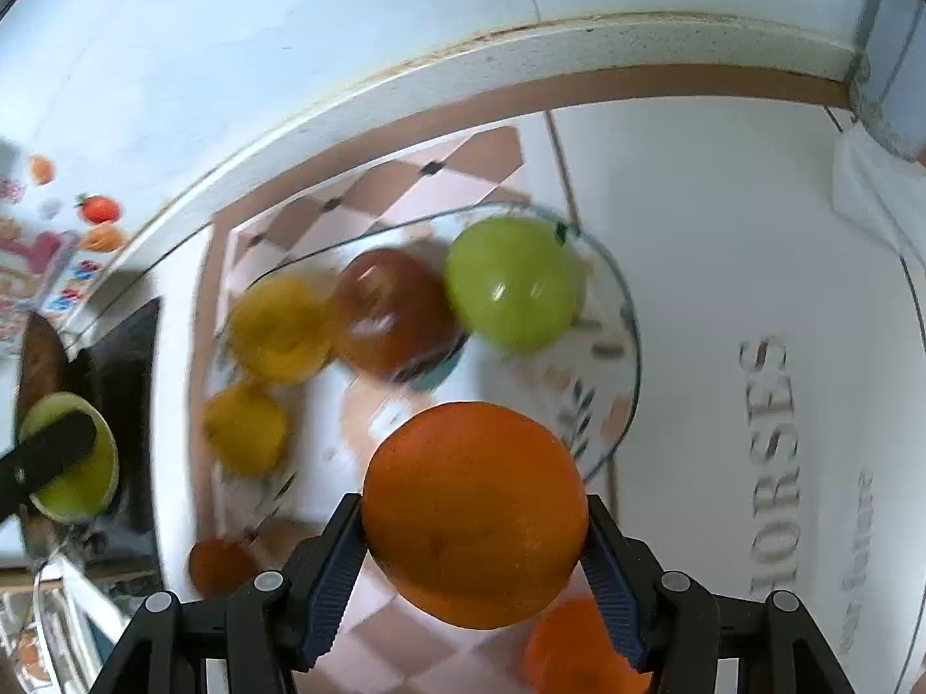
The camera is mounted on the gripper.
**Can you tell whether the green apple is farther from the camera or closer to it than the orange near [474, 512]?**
farther

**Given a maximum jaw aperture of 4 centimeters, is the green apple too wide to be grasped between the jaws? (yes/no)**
yes

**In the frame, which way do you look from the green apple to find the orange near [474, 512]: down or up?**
down

